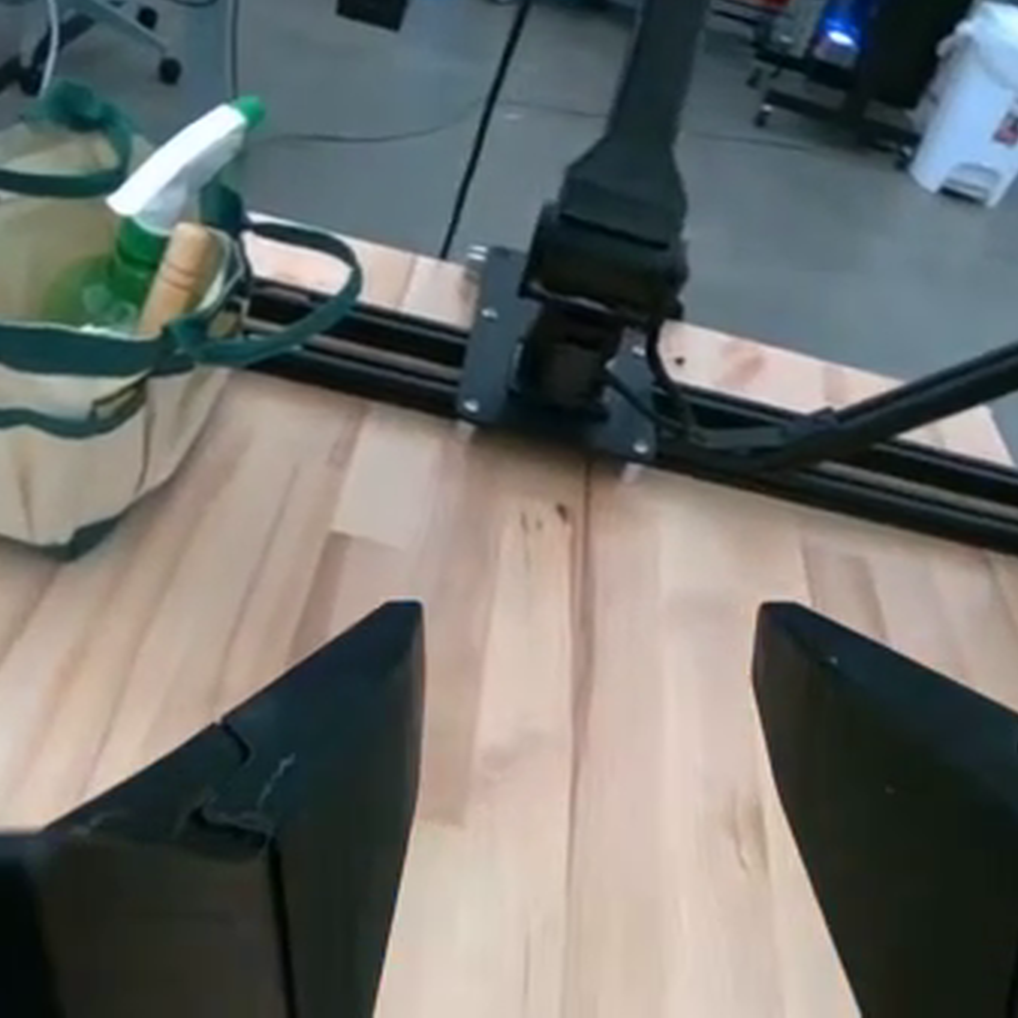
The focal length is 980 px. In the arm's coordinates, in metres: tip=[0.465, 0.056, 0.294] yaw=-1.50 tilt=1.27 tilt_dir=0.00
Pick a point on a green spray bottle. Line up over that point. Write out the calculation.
Green spray bottle: pixel (167, 191)
Spot straight below the gripper: below the image
Error right in the image ≈ -0.144 m
Error up in the image ≈ 0.361 m
Image right, in the arm's axes = (cos(yaw), sin(yaw)) = (cos(-1.50), sin(-1.50)) = (0.071, -0.997)
Image up, in the arm's axes = (-sin(yaw), cos(yaw)) = (0.997, 0.071)
Move = error right × image right + error up × image up = -0.144 × (0.071, -0.997) + 0.361 × (0.997, 0.071) = (0.350, 0.169) m
Target = tip + move = (0.465, 0.056) + (0.350, 0.169) = (0.815, 0.225) m
Distance to move = √(0.350² + 0.169²) = 0.389 m
Lined up before moving (within 0.02 m)? 0.389 ≥ 0.02, so no
